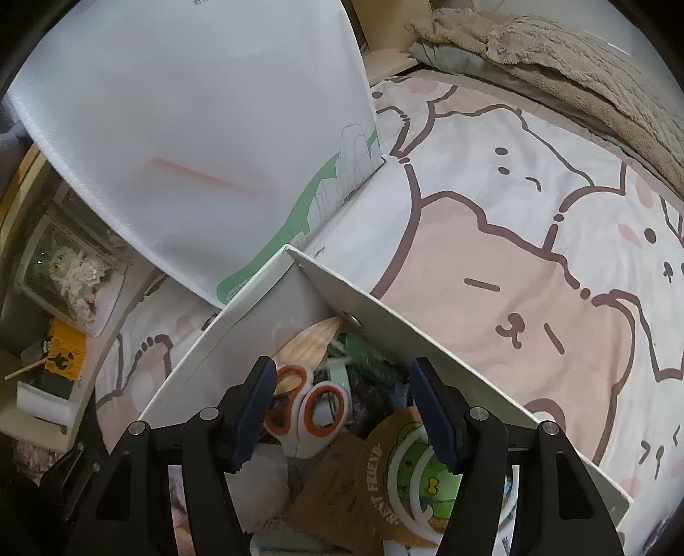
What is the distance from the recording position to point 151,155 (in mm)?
115

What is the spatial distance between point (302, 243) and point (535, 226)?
0.819 ft

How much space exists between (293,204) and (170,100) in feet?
0.44

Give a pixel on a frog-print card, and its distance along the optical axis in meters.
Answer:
(398, 475), 0.120 meters

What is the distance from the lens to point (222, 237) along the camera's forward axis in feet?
0.61

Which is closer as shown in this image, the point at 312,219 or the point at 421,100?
the point at 312,219

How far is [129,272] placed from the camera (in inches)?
13.76

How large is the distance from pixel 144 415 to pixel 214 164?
0.17 metres

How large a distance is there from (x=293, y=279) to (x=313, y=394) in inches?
2.99

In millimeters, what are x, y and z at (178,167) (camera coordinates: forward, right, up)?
(133, -108, 83)

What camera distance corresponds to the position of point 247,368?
0.18 metres

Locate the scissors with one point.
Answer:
(314, 404)

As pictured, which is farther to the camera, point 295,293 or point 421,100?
point 421,100

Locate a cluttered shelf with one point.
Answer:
(64, 300)

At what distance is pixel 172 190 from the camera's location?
14.0 cm

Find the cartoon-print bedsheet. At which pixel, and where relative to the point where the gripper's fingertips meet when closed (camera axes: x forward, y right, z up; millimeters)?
(535,240), offset (90, 198, 93)

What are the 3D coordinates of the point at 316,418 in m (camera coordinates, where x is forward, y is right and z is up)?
(0.159, -0.018, -0.081)

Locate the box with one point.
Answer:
[399,331]

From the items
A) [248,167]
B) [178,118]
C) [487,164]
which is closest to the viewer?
[178,118]

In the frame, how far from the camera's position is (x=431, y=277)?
0.768ft

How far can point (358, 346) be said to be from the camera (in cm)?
18.7

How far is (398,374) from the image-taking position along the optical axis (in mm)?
181
